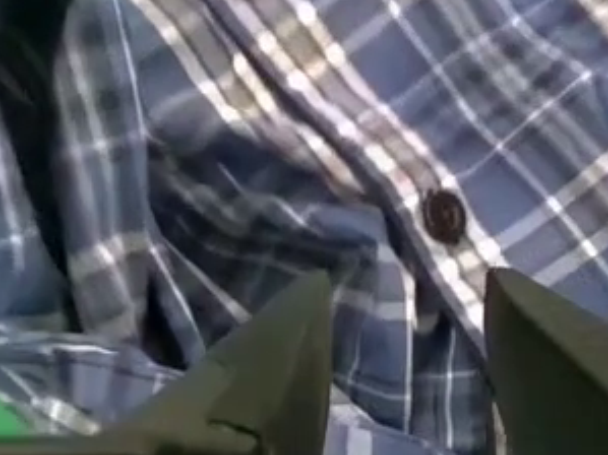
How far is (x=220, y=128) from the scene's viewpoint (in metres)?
0.23

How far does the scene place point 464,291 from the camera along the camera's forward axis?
217 millimetres

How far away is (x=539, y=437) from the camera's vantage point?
0.09 meters

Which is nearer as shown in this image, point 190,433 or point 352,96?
point 190,433

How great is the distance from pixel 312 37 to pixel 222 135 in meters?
0.05

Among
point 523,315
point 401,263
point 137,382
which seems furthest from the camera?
point 401,263

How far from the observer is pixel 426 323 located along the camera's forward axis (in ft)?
0.73

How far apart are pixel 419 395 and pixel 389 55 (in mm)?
117

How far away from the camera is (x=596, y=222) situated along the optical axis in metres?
0.21

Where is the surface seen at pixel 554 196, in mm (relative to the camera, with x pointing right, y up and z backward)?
(85, 11, -219)

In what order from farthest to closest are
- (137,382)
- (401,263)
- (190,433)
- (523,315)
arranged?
(401,263)
(137,382)
(523,315)
(190,433)

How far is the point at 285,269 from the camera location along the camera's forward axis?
9.01 inches

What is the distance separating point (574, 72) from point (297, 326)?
0.585 ft

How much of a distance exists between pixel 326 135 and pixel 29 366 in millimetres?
115

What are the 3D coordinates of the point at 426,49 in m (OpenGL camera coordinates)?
(0.043, 0.063, -0.229)

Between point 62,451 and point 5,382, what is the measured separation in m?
0.15

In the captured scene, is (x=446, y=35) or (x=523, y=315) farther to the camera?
(x=446, y=35)

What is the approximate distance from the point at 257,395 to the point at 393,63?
184 mm

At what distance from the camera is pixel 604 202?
0.704 ft

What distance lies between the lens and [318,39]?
232mm

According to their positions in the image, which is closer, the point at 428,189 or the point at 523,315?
the point at 523,315

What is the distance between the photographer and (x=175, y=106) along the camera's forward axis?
23.0 cm

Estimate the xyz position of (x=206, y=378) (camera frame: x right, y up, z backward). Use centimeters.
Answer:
(-1.0, -1.6, -7.0)
